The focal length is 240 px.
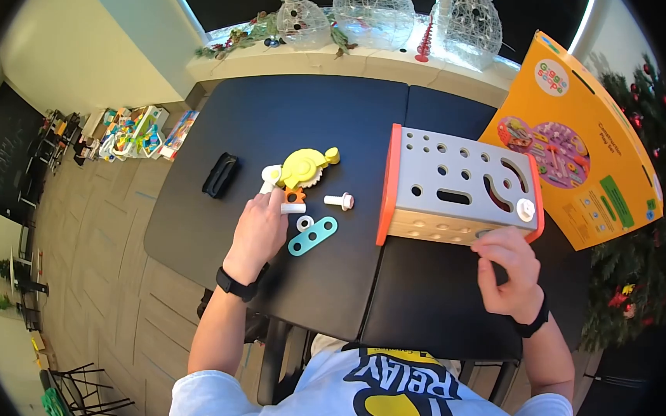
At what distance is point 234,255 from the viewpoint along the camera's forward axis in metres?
0.339

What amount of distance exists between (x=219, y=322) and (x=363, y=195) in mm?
342

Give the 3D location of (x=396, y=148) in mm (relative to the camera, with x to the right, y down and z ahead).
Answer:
(85, -79, 304)

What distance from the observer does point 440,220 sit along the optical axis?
0.295m

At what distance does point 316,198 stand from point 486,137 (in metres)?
0.397

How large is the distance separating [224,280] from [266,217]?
0.382 ft

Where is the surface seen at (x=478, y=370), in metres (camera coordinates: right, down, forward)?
(0.764, 0.828, 0.843)

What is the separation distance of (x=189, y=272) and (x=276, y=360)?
289 mm

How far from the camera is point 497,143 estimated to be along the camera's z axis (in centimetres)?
40.9

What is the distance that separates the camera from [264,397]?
39.0cm

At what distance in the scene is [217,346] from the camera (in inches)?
11.59

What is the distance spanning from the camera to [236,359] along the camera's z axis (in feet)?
1.040

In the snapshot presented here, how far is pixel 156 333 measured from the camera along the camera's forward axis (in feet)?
3.801

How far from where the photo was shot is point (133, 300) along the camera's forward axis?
1235mm

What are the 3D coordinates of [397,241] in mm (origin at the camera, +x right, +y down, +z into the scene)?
(119, 61, 427)

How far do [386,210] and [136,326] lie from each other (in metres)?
1.968

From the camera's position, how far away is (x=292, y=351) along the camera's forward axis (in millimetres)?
598

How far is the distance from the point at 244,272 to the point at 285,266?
4.83 inches
